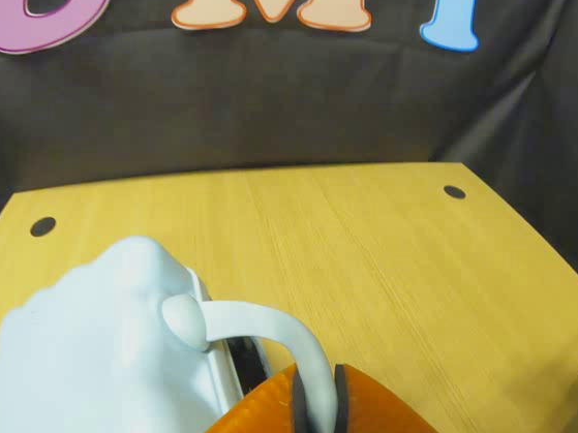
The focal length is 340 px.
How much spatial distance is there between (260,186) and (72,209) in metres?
0.372

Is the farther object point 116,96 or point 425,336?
point 116,96

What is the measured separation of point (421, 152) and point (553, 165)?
439 millimetres

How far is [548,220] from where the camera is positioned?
2.605 ft

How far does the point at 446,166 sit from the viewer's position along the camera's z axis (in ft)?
2.577

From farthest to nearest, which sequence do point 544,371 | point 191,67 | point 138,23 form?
point 191,67, point 138,23, point 544,371

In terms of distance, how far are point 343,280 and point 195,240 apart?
23.5cm

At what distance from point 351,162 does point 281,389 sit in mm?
675

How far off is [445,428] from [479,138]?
812 mm

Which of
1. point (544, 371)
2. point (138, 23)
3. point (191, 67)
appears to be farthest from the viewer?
point (191, 67)

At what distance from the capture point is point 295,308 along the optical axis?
0.410 m

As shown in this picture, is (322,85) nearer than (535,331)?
No

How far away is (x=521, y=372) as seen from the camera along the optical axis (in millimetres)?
320

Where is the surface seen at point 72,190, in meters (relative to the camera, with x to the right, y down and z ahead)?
(-0.446, -0.066, 0.574)

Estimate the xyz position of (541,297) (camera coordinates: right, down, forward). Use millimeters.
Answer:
(433, 154, 433)

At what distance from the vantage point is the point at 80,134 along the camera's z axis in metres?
0.507

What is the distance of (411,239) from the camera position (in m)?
0.539

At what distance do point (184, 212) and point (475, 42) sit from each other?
2.410 feet

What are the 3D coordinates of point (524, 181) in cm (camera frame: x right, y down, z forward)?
(70.3, -13.3, 80.8)

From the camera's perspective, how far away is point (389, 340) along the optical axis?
1.228 ft

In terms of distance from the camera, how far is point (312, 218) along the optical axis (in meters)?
0.564

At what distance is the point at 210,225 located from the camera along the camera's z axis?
1.735 feet
